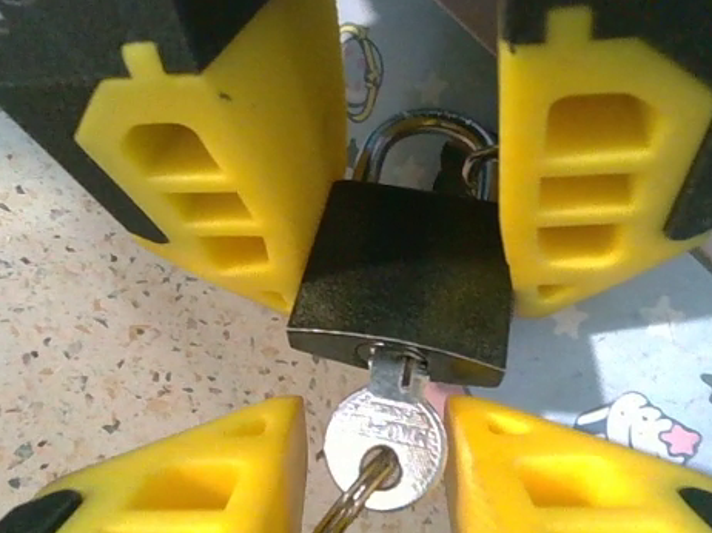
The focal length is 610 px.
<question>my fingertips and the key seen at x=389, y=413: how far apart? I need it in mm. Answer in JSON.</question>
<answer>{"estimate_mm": 10}</answer>
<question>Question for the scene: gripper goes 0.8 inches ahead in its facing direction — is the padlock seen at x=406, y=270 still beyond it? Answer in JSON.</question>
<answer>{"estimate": false}</answer>
